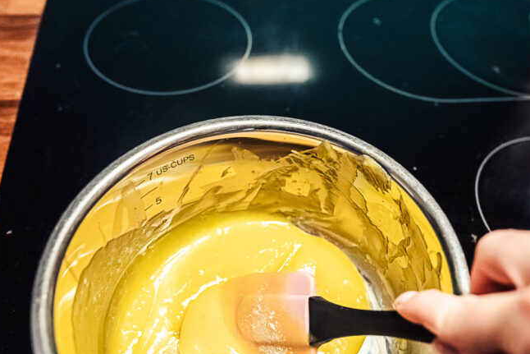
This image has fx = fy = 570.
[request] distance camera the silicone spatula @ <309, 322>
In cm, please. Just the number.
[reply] 29.7
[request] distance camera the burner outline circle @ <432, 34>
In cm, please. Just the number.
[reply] 47.1
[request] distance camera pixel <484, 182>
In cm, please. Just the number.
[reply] 38.5
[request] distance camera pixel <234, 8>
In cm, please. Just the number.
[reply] 46.8
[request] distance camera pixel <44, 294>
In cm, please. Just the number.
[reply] 23.6
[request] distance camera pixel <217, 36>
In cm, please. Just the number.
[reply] 44.7
